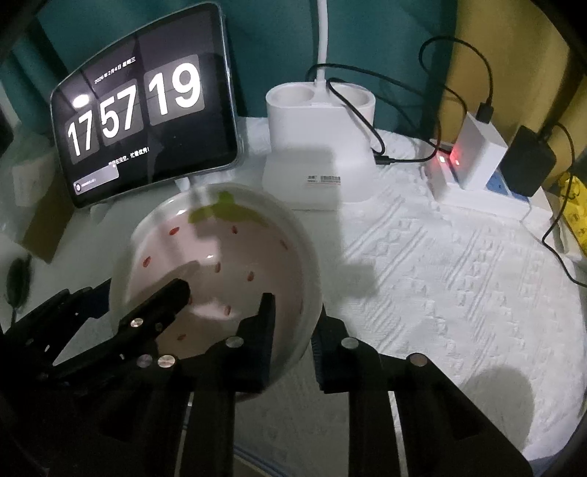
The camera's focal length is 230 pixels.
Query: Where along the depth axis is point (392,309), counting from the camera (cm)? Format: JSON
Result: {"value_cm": 13.8}
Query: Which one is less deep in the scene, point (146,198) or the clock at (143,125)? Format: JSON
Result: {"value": "clock at (143,125)"}
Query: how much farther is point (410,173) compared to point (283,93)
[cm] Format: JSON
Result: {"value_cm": 3.4}
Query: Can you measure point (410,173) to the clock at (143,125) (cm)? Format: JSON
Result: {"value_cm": 26.8}
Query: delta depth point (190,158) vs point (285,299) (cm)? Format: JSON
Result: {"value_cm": 5.9}
